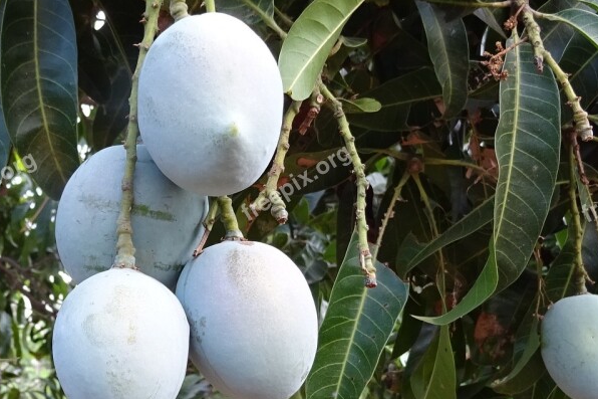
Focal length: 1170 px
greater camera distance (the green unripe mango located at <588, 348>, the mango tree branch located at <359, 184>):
green unripe mango
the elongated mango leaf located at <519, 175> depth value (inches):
32
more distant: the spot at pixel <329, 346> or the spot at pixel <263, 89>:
spot at pixel <329, 346>
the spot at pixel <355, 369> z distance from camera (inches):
32
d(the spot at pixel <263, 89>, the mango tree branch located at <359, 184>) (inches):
5
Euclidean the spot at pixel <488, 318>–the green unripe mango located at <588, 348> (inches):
9
